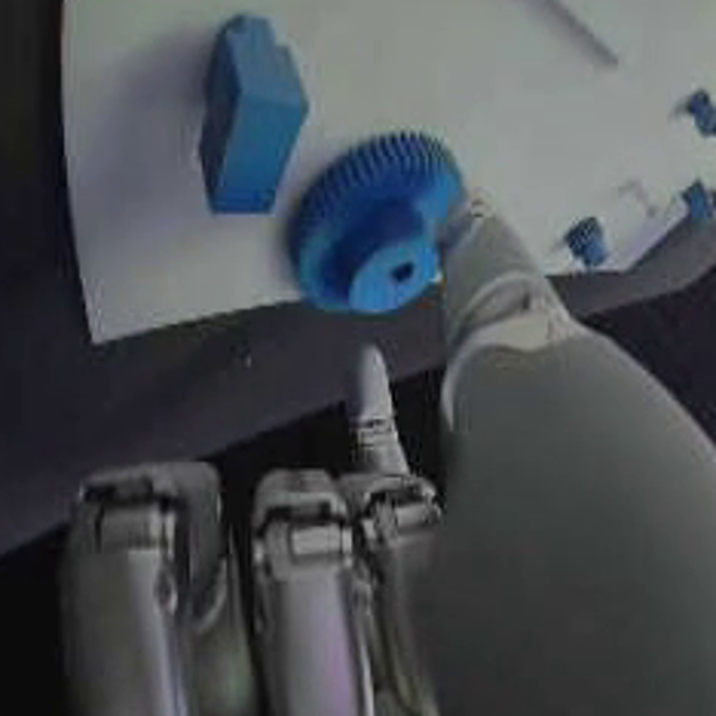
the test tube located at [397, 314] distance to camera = Not in view.
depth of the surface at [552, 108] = 0.126 metres.
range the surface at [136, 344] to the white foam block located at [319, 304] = Not in the image.
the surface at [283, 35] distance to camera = 0.080 metres.
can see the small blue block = True.
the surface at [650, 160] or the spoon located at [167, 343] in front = No spoon in this image.
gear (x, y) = [374, 227]
